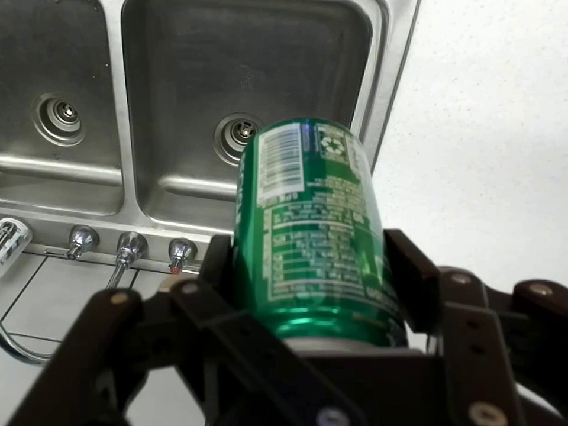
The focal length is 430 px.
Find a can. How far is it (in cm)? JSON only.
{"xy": [309, 231], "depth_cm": 13.6}
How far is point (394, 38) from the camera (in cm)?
56.8
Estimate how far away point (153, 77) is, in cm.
76.6
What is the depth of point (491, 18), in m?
0.541
